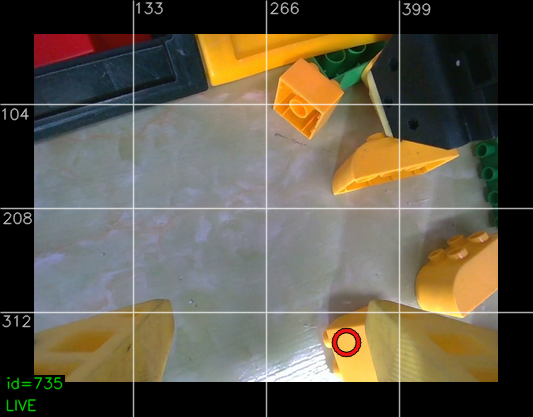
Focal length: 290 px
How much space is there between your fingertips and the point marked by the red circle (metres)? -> 0.070 m
